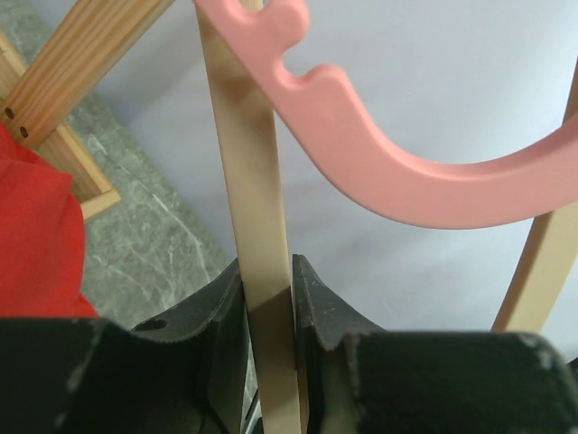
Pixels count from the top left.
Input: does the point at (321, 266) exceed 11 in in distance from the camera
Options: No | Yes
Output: Yes
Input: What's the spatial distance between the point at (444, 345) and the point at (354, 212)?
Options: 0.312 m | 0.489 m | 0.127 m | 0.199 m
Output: 0.489 m
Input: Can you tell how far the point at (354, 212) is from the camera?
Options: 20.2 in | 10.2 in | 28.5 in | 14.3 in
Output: 20.2 in
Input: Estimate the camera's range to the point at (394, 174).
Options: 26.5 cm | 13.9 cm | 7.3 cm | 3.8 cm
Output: 7.3 cm
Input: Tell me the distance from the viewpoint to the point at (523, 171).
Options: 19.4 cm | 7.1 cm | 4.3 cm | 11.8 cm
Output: 7.1 cm
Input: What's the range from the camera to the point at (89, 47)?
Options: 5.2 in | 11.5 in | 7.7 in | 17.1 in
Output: 11.5 in
